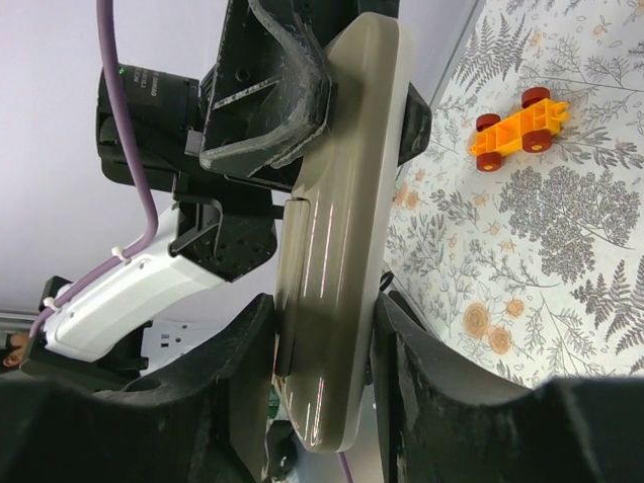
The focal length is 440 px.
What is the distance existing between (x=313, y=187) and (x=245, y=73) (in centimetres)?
7.5

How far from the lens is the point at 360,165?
11.9 centimetres

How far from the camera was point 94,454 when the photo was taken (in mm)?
39

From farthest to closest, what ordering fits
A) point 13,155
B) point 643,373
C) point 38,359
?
1. point 13,155
2. point 38,359
3. point 643,373

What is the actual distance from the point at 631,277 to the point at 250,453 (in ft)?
1.205

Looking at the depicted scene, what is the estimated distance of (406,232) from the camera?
0.647 metres

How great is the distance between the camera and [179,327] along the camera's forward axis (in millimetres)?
480

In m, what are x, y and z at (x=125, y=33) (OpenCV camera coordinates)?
(-0.257, -0.271, 0.573)

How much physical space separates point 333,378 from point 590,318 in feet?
1.123

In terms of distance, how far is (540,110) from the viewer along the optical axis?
43.6cm

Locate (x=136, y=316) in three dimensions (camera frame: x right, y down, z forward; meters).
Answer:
(-0.159, 0.064, 0.375)

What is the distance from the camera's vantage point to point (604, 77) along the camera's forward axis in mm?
401

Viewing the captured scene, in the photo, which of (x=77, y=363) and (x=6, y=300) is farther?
(x=6, y=300)

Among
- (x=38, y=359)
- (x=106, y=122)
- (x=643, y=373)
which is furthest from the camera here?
(x=38, y=359)

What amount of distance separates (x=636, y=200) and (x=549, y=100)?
0.435 feet

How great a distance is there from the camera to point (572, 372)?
14.90 inches

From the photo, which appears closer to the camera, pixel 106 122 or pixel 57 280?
pixel 106 122

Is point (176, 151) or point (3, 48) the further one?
point (3, 48)

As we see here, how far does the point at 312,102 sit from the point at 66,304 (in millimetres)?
374

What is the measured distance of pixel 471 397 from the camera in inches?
2.40

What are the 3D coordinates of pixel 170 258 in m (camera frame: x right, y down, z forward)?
(-0.112, 0.013, 0.324)

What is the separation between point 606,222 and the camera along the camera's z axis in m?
0.376

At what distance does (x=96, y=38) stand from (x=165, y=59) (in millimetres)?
85
